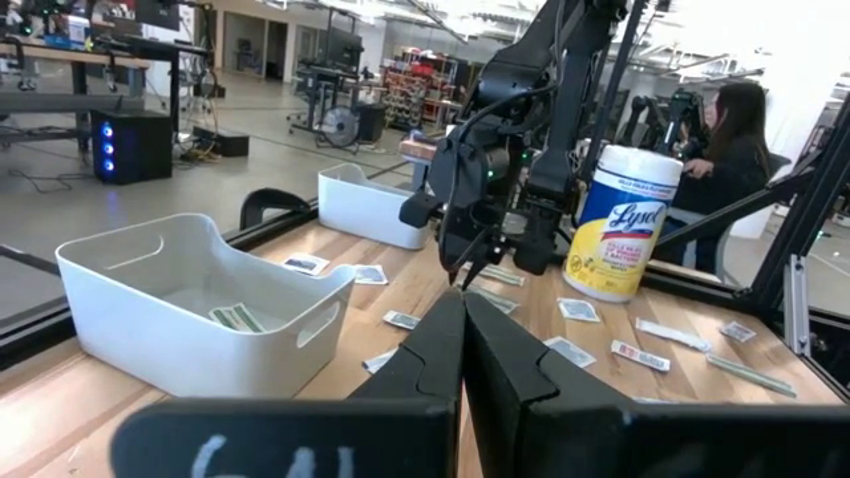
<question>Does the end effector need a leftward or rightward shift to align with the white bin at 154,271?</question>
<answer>Going by the photo, left.</answer>
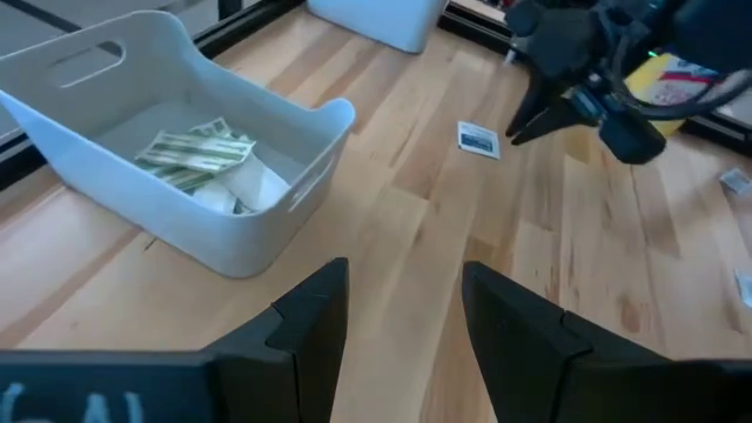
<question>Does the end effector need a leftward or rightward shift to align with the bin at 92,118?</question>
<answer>Going by the photo, left.</answer>
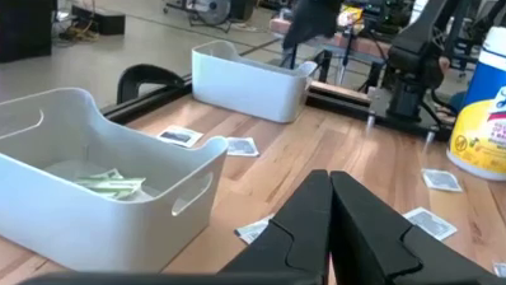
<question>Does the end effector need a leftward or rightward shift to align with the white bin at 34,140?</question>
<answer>Going by the photo, left.</answer>
